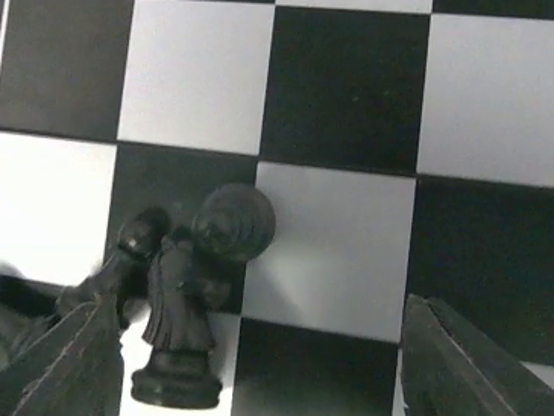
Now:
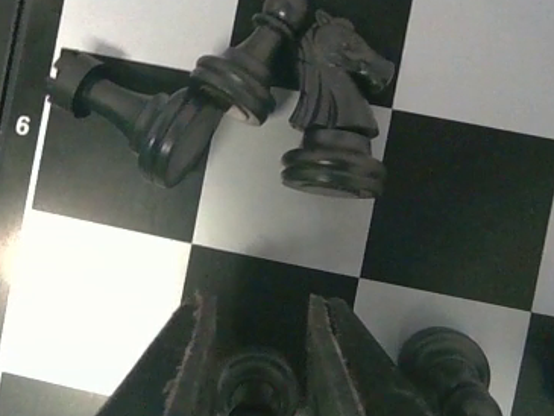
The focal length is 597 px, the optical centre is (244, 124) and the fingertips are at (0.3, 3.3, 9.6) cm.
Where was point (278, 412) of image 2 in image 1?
out of view
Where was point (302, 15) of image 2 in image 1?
[151, 242]
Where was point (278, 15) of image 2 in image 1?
[128, 246]
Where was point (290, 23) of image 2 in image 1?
[139, 251]
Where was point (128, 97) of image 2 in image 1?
[11, 321]
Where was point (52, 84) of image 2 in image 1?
out of view
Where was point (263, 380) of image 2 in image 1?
out of view
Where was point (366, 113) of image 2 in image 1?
[201, 332]
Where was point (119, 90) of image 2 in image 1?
[6, 313]
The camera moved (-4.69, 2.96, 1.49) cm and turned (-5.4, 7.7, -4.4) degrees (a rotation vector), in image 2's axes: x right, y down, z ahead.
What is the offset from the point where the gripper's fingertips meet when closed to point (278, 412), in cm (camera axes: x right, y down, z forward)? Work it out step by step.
Same point in image 1: out of view, so can't triangulate
Depth ≈ 10.2 cm
Right of the camera = (x - centre x) · depth / focal length = (278 - 244) · 10.2 / 597 = 0.6 cm
Down from the camera = (y - centre y) · depth / focal length = (412 - 124) · 10.2 / 597 = 4.9 cm
Offset = (right, down, depth) - fingertips = (0.6, 4.9, 10.2) - (0.3, 3.3, 9.6) = (0.3, 1.6, 0.6) cm
Is that point where the fingertips would close? maybe
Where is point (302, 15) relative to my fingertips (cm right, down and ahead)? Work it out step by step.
Same point in image 1: (151, 242)
Lens distortion: small
Without the rotation = (151, 242) rotated by (5.4, -7.7, 4.4) degrees = (62, 176)
Disparity in x = 62 - 302 = -240 px
Pixels from centre = 62 - 244 = -182 px
Depth = (focal length · move right - pixels from centre · move ahead) / disparity = (597 · (-4.69) - (-182) · 1.49) / (-240) = (-2799.93 - (-271.18)) / (-240) = -2528.75 / (-240) = 10.5 cm
Right of the camera = (x - centre x) · depth / focal length = (302 - 244) · 10.5 / 597 = 1.0 cm
Down from the camera = (y - centre y) · depth / focal length = (15 - 124) · 10.5 / 597 = -1.9 cm
Offset = (right, down, depth) - fingertips = (1.0, -1.9, 10.5) - (0.3, 3.3, 9.6) = (0.7, -5.2, 0.9) cm
Is that point where the fingertips would close? no
